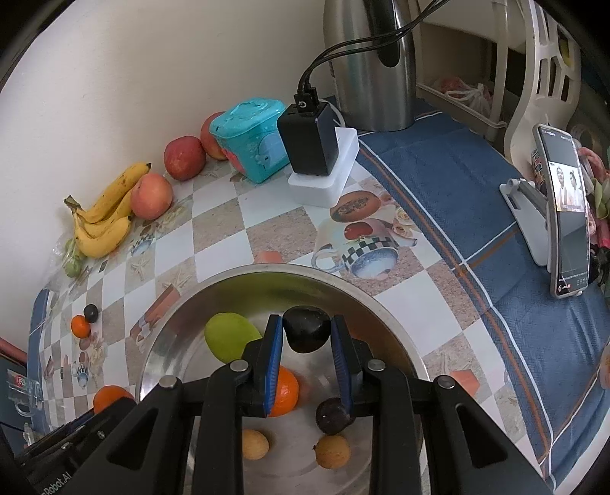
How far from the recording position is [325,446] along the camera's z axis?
116 mm

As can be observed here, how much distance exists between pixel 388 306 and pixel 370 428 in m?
0.10

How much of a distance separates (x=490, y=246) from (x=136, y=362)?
39.2 centimetres

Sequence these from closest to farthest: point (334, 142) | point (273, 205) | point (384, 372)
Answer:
1. point (384, 372)
2. point (334, 142)
3. point (273, 205)

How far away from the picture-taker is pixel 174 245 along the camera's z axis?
10.41 inches

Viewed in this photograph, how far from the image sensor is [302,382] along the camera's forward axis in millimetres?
161

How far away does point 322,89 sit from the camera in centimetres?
36.6

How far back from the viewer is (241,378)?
7.4 centimetres

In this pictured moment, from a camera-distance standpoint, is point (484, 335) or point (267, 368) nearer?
point (267, 368)

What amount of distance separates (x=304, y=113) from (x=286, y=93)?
0.27 meters

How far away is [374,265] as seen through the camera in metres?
0.19

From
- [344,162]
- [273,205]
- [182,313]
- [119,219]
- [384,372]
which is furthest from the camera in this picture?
[119,219]

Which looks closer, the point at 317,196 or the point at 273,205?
the point at 317,196

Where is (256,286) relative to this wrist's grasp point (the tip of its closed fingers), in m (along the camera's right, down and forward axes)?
(-0.039, -0.016, 0.056)

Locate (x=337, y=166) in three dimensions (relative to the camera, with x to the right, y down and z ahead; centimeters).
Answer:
(3.4, -9.7, 22.3)

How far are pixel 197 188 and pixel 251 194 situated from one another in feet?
0.36

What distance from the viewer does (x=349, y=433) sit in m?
0.13

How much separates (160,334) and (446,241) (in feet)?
0.89

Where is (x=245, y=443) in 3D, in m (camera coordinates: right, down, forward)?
(-0.042, 0.129, 0.125)

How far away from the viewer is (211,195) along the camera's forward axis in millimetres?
295

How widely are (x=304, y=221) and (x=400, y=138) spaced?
190 millimetres

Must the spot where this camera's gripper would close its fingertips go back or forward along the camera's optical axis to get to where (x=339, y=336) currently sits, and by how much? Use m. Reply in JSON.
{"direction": "back", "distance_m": 0.029}

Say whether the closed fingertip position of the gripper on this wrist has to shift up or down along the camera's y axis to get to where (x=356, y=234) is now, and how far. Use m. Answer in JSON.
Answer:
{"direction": "up", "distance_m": 0.062}

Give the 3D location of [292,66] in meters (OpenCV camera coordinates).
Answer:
(-0.020, -0.355, 0.316)

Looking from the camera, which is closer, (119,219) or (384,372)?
(384,372)

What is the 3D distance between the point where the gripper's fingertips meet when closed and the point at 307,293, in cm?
4.7

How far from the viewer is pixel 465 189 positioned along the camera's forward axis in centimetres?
20.8
